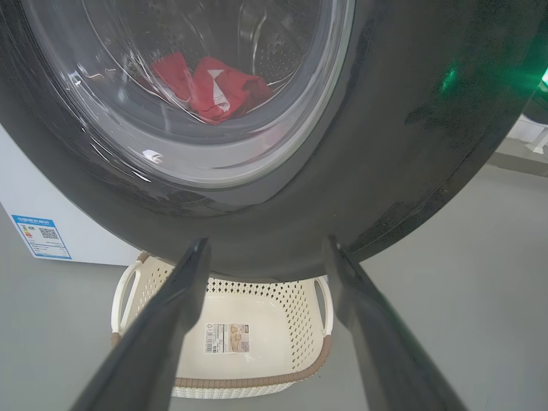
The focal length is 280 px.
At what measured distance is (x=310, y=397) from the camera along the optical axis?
0.43 metres

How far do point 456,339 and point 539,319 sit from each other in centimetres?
24.4

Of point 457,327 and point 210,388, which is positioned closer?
point 210,388

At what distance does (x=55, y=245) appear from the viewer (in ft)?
1.48

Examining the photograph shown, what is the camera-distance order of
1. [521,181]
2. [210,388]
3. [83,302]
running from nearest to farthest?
[210,388] < [83,302] < [521,181]

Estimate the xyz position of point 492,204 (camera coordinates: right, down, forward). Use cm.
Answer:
(71.2, -0.4, 90.6)

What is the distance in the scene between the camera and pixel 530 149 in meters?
1.17

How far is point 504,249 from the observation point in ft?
2.47

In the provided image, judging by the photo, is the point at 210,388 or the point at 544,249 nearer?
the point at 210,388

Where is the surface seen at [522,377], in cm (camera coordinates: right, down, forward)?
(45.8, 31.6, 50.3)

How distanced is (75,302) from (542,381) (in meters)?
0.85

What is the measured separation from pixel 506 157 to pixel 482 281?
71.5 centimetres

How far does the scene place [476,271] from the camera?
674 millimetres

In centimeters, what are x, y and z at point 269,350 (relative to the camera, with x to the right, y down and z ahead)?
(-0.7, 24.1, 46.5)

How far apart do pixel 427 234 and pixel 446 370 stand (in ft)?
1.13

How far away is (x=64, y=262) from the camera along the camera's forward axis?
20.02 inches

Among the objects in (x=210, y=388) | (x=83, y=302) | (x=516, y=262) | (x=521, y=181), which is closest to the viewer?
(x=210, y=388)

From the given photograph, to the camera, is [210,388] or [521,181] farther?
[521,181]

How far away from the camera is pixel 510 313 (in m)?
0.60

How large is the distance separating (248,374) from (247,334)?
63 mm

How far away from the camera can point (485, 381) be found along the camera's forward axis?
1.592 ft

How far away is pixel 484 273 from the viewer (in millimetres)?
674

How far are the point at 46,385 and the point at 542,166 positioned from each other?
5.447 feet
